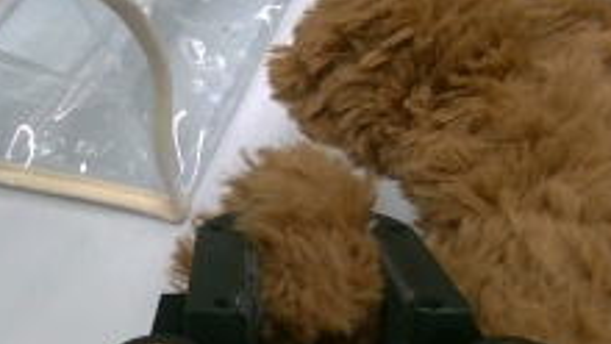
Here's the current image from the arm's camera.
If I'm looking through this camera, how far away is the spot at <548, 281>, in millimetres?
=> Maybe 95mm.
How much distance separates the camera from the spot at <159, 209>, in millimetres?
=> Estimated at 272mm.
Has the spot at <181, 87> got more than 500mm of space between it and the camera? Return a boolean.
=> False
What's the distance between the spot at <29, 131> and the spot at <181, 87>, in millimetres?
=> My estimate is 90mm.
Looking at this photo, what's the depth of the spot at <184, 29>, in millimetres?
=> About 358mm.
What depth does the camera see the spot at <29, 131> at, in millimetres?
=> 327mm, roughly.
